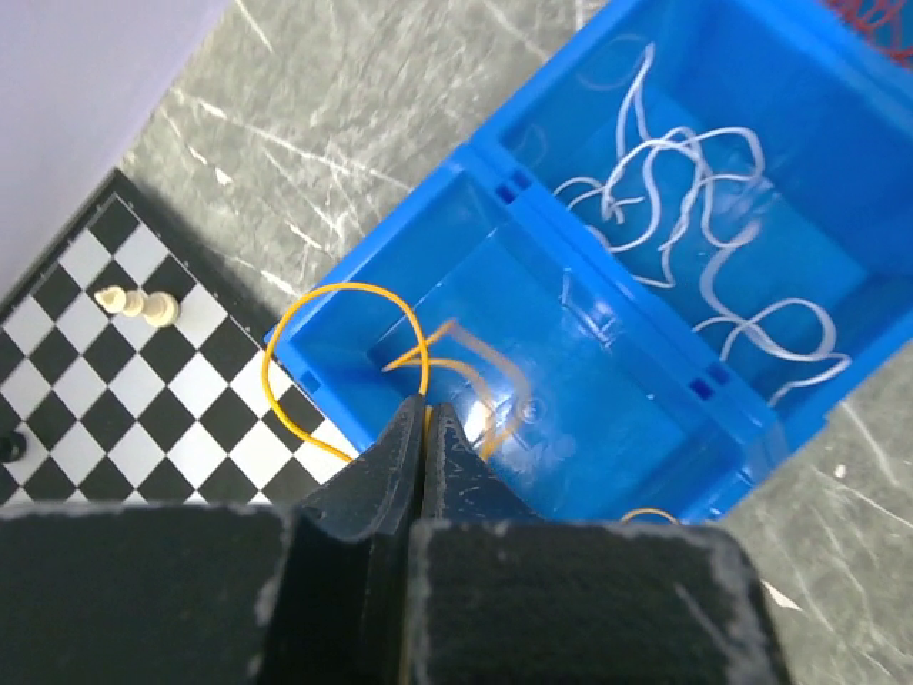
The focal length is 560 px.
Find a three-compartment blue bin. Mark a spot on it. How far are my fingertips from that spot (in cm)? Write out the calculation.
Where the fingertips would meet: pixel (432, 412), depth ≈ 14.9 cm
Three-compartment blue bin: pixel (638, 420), depth ≈ 36.8 cm
Forward = object depth - fingertip depth = 36.8 - 14.9 = 21.9 cm
Right of the fingertips ≈ 12.7 cm
Down from the fingertips ≈ 3.1 cm
Total distance = √(forward² + right² + down²) = √(21.9² + 12.7² + 3.1²) = 25.5 cm
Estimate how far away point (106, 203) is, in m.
0.44
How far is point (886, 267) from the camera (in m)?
0.33
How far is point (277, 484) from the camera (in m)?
0.39
